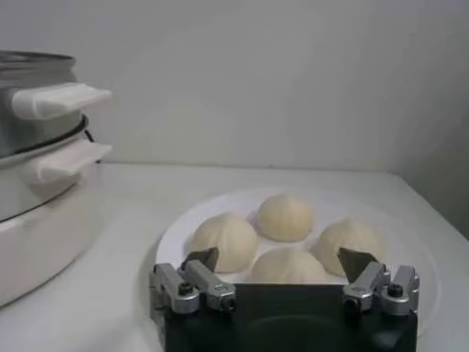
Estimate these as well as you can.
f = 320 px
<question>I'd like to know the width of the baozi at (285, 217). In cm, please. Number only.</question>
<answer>7.7</answer>
